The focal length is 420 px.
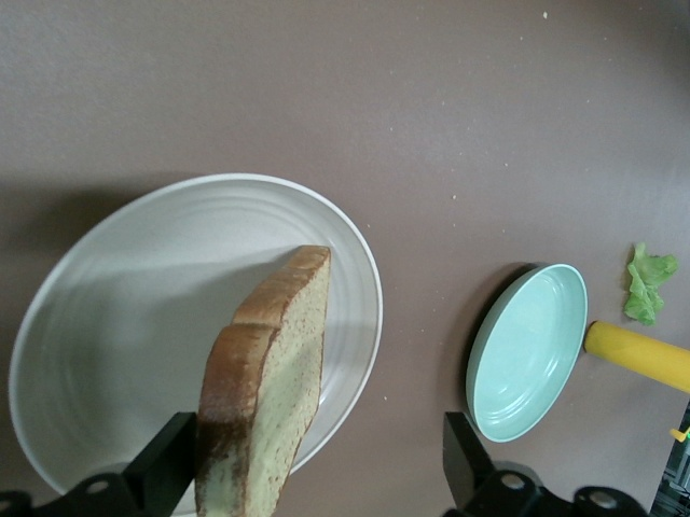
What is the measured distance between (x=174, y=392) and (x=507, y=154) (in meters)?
0.324

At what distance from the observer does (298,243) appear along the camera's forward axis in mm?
256

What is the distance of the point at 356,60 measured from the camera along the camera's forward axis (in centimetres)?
25.8

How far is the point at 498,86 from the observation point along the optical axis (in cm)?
34.1

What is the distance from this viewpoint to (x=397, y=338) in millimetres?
345

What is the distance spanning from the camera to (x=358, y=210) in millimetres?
288

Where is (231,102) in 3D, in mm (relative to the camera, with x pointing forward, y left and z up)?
(220, 62, 85)

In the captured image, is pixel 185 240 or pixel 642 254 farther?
pixel 642 254

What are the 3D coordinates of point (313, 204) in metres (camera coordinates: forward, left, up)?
(0.241, 0.020, 0.034)

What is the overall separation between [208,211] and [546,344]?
43.5 cm

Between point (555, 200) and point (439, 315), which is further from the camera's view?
point (555, 200)

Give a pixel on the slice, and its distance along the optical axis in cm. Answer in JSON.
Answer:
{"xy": [264, 397], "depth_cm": 14.2}

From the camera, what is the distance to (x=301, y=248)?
0.253 meters

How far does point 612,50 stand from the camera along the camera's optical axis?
42.9cm

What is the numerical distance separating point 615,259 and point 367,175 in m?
0.458

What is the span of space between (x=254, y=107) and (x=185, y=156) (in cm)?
4.7

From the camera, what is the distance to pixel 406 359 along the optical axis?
35.9cm

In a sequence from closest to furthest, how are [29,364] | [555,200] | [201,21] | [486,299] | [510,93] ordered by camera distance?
[29,364] < [201,21] < [510,93] < [486,299] < [555,200]
